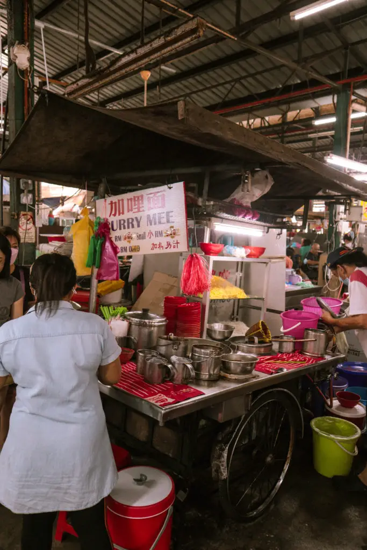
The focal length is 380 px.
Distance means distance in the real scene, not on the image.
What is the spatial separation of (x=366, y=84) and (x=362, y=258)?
7198mm

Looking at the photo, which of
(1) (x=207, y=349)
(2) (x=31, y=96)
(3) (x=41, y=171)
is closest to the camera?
(1) (x=207, y=349)

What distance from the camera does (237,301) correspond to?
6.35 metres

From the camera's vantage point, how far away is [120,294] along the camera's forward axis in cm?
539

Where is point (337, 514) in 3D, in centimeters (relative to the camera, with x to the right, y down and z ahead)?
(141, 219, 344)

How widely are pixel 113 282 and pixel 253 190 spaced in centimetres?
220

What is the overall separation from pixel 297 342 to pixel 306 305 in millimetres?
902

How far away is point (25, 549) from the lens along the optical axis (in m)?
2.15

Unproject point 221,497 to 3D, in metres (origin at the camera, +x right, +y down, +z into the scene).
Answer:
(0.29, 1.72, 2.92)

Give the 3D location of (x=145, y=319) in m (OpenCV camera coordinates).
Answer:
(-0.34, 0.41, 3.43)

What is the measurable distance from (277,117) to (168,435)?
11360mm

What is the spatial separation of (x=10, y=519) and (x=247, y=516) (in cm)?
197

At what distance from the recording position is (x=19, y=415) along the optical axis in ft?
6.60

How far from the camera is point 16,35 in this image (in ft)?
18.8

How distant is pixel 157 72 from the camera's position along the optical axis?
30.5ft

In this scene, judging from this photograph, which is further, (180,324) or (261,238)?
(261,238)

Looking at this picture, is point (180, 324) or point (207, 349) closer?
point (207, 349)

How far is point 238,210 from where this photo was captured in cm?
530

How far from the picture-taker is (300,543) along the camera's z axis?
305 cm

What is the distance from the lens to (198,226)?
17.0 ft

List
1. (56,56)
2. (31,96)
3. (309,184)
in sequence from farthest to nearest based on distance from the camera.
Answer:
(56,56) > (31,96) > (309,184)

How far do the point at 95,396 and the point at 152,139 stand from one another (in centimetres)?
259

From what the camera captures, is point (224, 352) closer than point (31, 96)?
Yes
